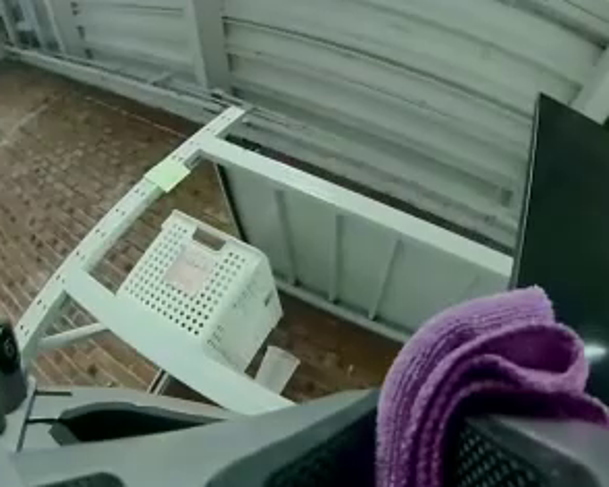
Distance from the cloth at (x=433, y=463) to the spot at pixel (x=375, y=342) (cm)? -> 111
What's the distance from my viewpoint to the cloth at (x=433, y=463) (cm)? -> 7
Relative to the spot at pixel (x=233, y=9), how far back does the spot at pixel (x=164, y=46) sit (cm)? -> 42
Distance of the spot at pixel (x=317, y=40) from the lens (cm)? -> 148
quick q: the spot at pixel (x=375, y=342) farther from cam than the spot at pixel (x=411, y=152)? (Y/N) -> N
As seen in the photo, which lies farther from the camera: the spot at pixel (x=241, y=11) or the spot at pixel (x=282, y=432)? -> spot at pixel (x=241, y=11)
